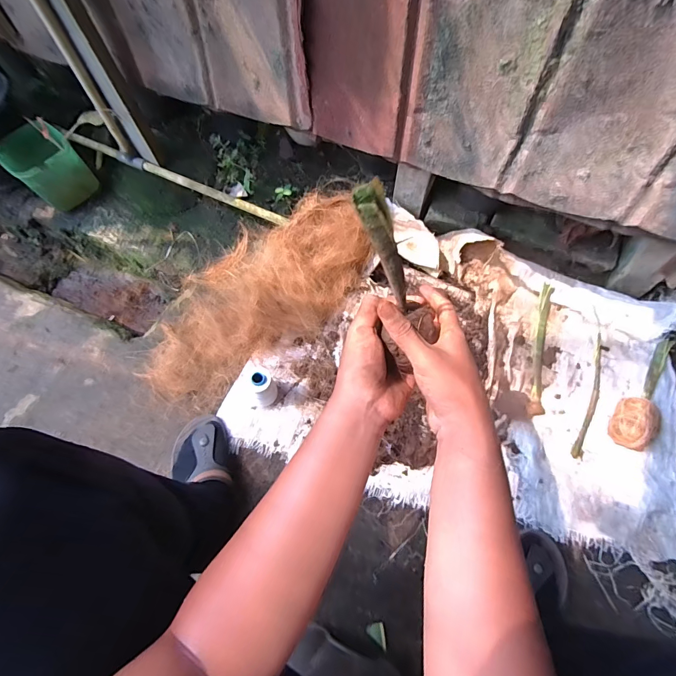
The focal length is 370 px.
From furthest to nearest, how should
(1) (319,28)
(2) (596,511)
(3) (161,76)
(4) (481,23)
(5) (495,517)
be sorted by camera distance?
(3) (161,76)
(2) (596,511)
(1) (319,28)
(4) (481,23)
(5) (495,517)

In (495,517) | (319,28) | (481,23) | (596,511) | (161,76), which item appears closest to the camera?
(495,517)

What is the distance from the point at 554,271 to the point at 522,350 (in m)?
0.215

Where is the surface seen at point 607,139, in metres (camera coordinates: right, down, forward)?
(0.392, -0.290, 0.530)

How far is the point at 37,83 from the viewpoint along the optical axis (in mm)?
1015

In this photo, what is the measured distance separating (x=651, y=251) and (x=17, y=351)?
1.340m

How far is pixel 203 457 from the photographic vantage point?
685mm

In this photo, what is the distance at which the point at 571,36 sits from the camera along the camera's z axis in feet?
1.468

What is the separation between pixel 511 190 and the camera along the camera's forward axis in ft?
2.072

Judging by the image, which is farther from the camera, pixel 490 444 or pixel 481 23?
pixel 481 23

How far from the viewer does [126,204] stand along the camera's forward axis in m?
0.964

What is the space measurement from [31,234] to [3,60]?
1.471ft

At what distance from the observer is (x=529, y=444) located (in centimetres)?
71.9

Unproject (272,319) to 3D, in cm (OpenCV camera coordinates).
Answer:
(-13.0, -4.0, 74.9)

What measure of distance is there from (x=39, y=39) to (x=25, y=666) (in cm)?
117.2

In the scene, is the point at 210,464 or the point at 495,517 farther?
the point at 210,464

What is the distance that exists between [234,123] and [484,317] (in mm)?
799

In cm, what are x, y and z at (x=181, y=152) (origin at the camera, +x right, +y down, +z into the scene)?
(-43.1, -51.3, 100.8)

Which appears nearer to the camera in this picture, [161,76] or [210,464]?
[210,464]

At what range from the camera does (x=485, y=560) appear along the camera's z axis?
299 millimetres

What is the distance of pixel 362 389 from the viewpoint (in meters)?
0.350

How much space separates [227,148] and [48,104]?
558 mm

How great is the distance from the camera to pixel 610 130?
1.707 ft
